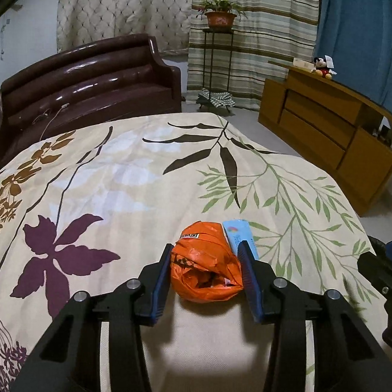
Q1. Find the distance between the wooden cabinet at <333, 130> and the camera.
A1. Its depth is about 36.5 inches.

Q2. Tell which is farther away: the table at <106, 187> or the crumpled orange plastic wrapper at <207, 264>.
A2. The table is farther.

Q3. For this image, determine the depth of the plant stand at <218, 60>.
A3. Roughly 61.0 inches.

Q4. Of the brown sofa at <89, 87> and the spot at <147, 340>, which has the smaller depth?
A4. The spot at <147, 340> is nearer.

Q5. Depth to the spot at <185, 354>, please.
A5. About 3.3 inches.

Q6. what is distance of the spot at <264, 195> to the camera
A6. I'd say 7.1 inches.

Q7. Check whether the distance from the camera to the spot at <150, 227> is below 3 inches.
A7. no

